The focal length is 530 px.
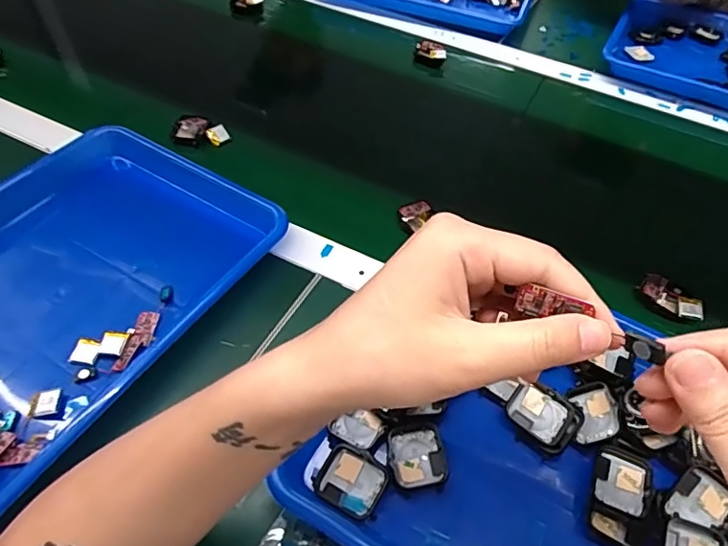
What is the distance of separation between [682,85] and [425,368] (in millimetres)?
677

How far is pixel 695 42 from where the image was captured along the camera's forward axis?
745 mm

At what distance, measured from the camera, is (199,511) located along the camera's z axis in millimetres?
261

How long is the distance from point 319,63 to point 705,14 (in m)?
0.89

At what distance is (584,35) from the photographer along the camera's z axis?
759mm

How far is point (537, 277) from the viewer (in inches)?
7.69

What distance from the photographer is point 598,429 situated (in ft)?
1.17

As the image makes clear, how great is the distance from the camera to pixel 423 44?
0.72 meters

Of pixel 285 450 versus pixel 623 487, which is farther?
pixel 623 487

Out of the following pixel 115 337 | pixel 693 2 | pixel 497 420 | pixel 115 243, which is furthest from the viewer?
pixel 693 2

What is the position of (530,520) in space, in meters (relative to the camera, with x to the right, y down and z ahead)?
(0.107, 0.158, 0.334)

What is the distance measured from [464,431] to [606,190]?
0.86 m

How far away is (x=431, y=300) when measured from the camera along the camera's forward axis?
18.9cm

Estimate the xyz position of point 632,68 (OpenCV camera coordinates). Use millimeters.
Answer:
(361, -275, 691)

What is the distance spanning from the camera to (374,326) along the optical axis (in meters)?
0.20

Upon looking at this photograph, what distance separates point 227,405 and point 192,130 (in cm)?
45.4

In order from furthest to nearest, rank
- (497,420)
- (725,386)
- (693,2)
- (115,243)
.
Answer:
(693,2)
(115,243)
(497,420)
(725,386)

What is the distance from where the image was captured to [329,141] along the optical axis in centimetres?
149.9

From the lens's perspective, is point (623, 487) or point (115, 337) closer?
point (623, 487)

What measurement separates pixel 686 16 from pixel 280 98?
95.2 centimetres

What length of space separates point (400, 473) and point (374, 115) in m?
1.23

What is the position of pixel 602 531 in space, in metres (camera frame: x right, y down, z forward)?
(0.149, 0.162, 0.323)

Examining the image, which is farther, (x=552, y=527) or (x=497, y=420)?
(x=497, y=420)
